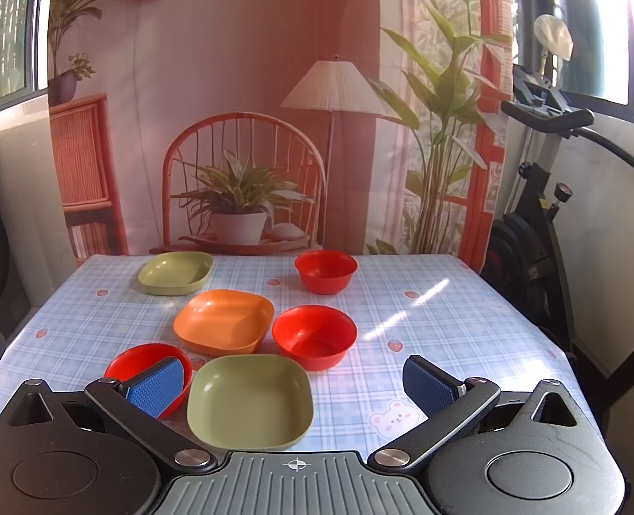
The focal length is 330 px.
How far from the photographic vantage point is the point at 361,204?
87.2cm

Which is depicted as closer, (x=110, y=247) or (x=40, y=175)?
(x=110, y=247)

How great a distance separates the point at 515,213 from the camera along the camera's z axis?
3.112ft

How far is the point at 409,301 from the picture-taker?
62.7 cm

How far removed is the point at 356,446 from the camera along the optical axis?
348mm

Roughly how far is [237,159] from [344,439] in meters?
0.65

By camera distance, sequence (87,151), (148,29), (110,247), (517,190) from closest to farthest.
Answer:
(148,29), (87,151), (110,247), (517,190)

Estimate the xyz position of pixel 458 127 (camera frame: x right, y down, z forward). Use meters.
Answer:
(0.371, -0.341, 0.786)

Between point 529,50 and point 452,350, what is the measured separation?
4.245ft

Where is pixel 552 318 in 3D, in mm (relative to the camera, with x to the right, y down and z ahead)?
(649, 153, 758)

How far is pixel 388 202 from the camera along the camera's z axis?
2.865 ft

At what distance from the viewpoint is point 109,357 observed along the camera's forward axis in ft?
1.43

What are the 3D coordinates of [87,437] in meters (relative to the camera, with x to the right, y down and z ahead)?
(-0.047, 0.037, 0.051)

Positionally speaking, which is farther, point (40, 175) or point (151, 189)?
point (40, 175)

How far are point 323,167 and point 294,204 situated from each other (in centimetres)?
12.0

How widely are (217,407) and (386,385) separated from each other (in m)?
0.23

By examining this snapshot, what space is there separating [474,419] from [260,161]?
2.573 feet

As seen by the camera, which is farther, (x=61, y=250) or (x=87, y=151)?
(x=61, y=250)

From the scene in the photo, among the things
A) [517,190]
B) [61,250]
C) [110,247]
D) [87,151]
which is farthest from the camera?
[61,250]

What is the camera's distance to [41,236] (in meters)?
1.16

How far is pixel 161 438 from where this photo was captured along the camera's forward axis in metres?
0.06

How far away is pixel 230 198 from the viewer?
818mm

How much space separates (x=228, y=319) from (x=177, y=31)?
2.165 ft
